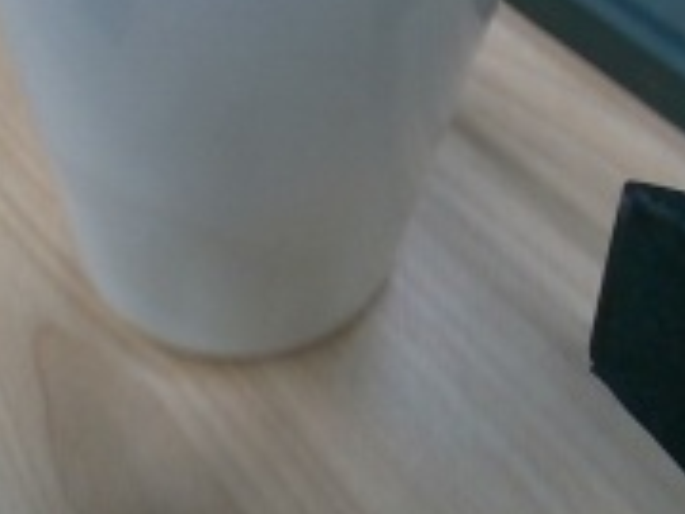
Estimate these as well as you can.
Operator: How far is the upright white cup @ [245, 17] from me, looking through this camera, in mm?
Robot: I'd estimate 79 millimetres.
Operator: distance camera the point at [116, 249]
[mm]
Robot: I'd say 129 millimetres.
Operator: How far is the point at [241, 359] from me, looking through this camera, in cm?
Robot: 15.4 centimetres or so.
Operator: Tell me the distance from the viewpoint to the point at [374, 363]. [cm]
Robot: Roughly 15.7 centimetres from the viewpoint.
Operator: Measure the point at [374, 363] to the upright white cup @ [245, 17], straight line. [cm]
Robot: It comes to 9.0 centimetres.
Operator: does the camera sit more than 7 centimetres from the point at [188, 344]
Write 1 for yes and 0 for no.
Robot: 1
